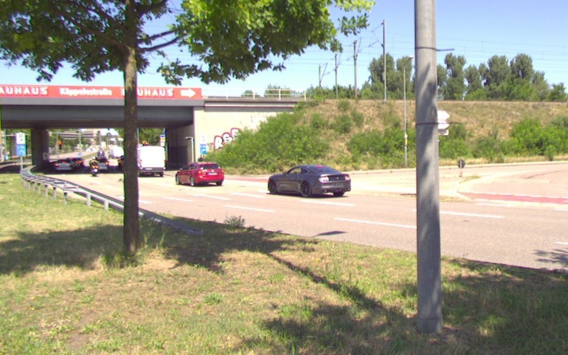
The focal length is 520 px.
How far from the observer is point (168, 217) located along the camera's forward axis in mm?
13816

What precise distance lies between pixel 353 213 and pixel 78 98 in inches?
1589

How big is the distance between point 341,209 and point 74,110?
135 feet

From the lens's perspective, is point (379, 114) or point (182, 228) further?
point (379, 114)

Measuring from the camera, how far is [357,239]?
1016cm

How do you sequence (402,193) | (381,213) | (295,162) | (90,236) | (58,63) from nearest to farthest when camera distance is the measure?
1. (58,63)
2. (90,236)
3. (381,213)
4. (402,193)
5. (295,162)

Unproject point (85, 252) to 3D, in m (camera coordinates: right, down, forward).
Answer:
(-3.13, 1.17, 8.96)

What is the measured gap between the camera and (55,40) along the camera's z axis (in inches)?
237

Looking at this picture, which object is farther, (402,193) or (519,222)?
(402,193)

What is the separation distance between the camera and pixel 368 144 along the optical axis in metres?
45.0

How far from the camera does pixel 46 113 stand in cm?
5147

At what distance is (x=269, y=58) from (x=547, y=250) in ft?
18.1

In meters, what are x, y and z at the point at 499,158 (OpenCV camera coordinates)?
(18.88, -1.54, 43.55)

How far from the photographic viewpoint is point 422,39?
3.89 m

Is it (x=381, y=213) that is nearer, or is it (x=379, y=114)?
(x=381, y=213)

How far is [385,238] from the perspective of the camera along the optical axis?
10129mm

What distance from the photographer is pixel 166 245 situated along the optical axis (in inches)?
372

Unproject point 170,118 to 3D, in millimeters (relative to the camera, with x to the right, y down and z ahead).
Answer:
(-10892, -5623, 53093)

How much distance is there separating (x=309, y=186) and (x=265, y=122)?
3157 cm

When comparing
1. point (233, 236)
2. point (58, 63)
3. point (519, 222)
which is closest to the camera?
point (58, 63)

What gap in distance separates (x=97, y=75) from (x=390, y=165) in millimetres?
35218

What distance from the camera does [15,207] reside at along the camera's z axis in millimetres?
18619

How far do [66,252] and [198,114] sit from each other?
1716 inches
